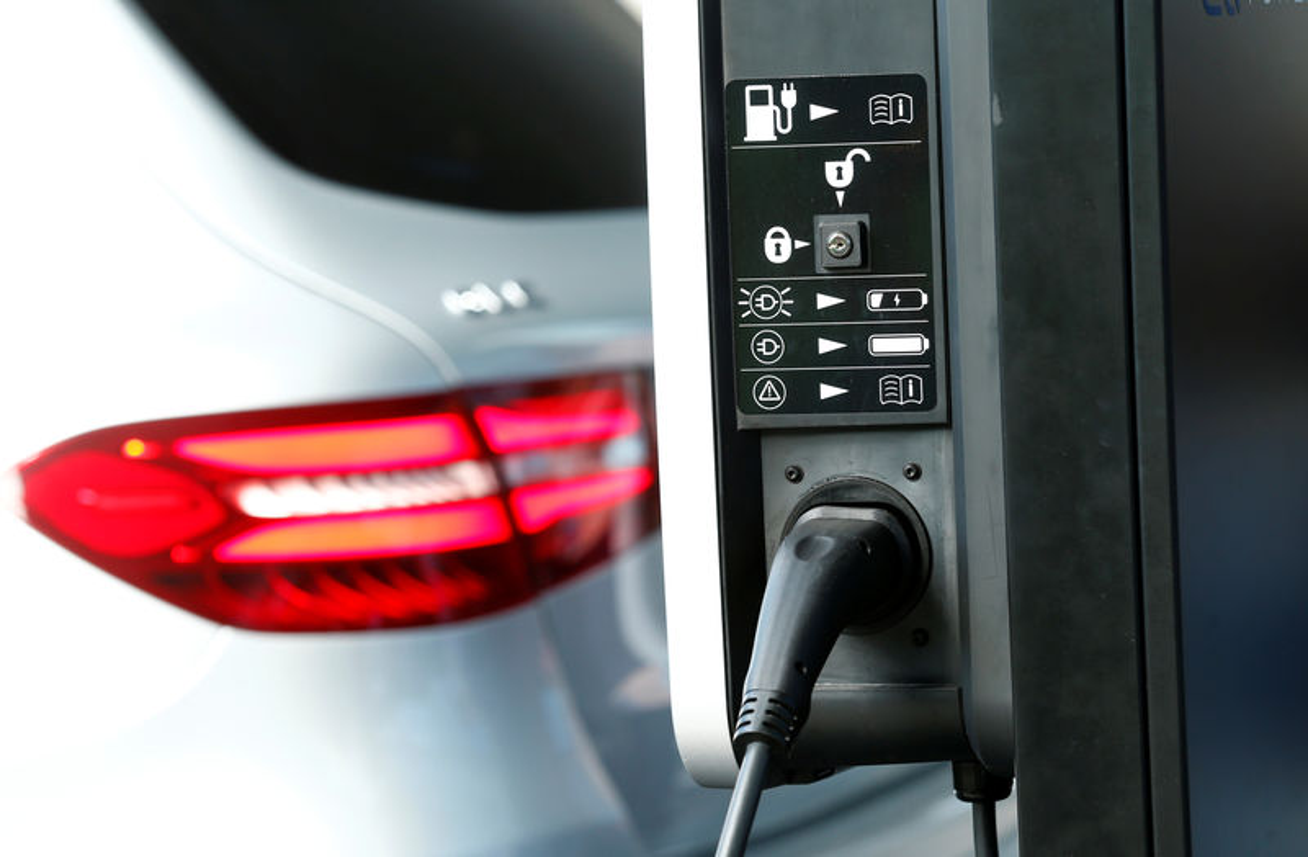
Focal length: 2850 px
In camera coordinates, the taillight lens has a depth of 6.8 feet.
